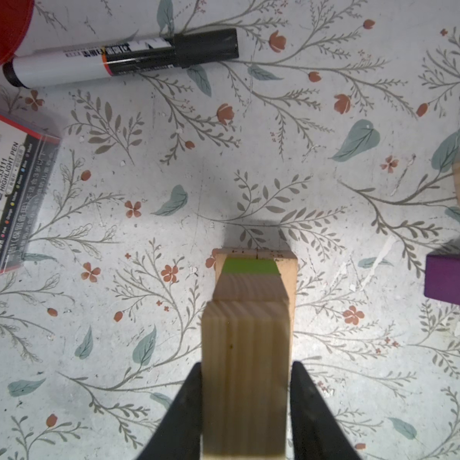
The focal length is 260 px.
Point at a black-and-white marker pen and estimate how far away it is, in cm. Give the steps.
Location: (58, 68)
Opposite edges: (4, 74), (237, 42)
Size in pixels = √((237 − 4)² + (74 − 42)²) = 235 px
True size ≈ 14.4 cm
Distance = focal length × true size / size in pixels = 260 × 14.4 / 235 = 15.9 cm
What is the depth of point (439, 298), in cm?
17.9
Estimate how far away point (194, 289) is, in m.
0.189
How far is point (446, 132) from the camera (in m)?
0.172
